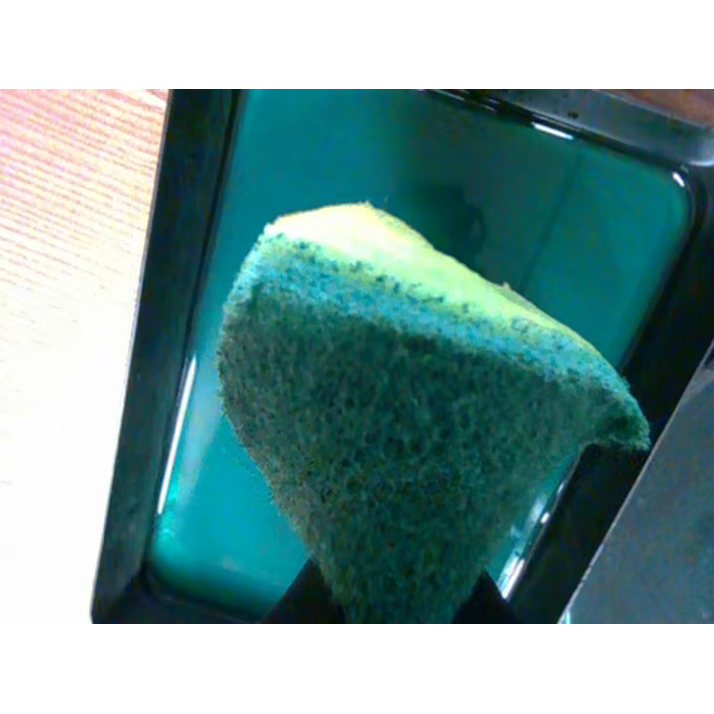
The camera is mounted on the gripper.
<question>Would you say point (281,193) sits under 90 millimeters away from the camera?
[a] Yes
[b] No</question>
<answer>b</answer>
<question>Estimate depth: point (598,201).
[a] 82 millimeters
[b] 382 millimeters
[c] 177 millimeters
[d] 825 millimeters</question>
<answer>c</answer>
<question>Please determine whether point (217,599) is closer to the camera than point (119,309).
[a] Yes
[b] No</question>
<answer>b</answer>
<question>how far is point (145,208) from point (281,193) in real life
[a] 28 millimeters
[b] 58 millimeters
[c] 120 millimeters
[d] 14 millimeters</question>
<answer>b</answer>
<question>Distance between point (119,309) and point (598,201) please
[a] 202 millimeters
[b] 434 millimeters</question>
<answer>a</answer>
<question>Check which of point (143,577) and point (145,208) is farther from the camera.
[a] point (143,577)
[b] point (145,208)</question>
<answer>a</answer>
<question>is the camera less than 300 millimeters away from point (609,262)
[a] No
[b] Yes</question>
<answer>b</answer>
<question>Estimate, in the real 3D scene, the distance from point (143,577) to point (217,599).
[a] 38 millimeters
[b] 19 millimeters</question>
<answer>a</answer>
